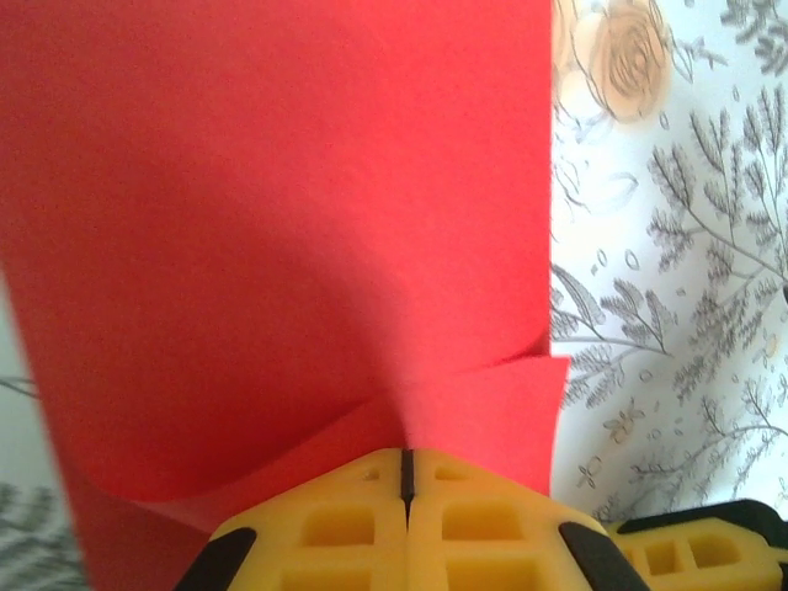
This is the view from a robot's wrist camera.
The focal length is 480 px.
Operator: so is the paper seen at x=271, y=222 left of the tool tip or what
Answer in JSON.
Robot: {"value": true}
